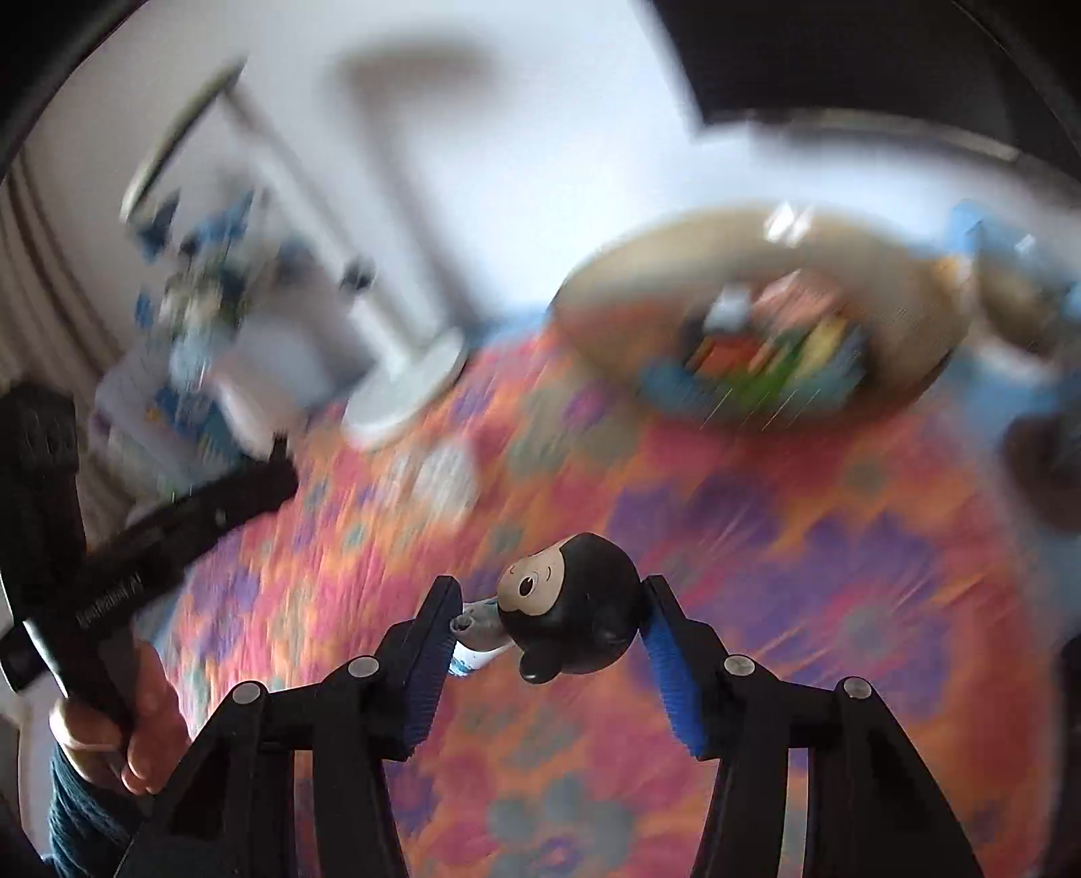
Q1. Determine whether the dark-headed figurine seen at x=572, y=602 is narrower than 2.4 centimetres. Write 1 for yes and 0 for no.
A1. 0

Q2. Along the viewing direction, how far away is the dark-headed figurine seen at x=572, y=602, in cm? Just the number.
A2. 10.2

